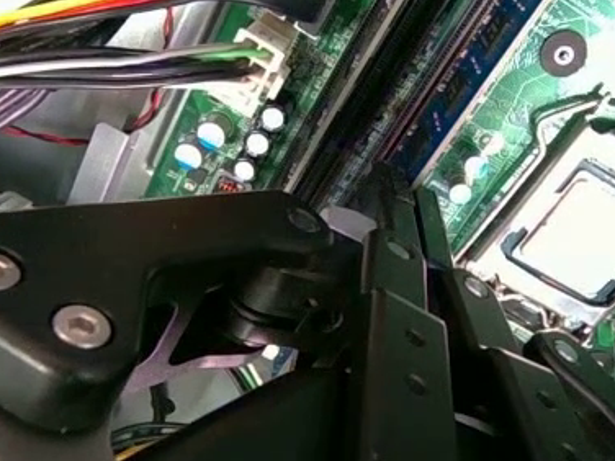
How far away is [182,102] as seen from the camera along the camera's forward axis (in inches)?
7.54

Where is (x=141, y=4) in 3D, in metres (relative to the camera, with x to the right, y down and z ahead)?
(-0.031, -0.042, 0.124)

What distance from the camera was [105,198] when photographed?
0.212 metres

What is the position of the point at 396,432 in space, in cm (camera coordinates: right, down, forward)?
(1.0, 2.4, 7.5)

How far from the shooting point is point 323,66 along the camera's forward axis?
171 millimetres

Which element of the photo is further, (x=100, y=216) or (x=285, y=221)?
(x=285, y=221)

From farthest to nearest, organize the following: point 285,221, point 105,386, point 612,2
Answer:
point 612,2
point 285,221
point 105,386

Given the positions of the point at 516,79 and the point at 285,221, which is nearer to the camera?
the point at 285,221

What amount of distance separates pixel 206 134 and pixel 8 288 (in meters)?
0.111

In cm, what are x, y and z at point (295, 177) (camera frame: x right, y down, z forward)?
(-0.3, -1.4, 17.7)

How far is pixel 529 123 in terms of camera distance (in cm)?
17.4

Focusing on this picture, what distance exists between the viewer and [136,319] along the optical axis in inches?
3.17

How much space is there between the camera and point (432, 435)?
7.7 cm

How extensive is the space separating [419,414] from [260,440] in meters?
0.020

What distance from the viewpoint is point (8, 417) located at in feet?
0.241

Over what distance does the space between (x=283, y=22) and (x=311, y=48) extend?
0.011m

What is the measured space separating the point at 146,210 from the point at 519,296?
135 mm

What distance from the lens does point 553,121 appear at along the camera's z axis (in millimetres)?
172

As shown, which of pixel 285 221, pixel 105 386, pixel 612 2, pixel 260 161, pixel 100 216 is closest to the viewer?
pixel 105 386

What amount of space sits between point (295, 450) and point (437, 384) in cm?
2.3

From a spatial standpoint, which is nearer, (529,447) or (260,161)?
(529,447)

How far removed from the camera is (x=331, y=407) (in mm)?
85
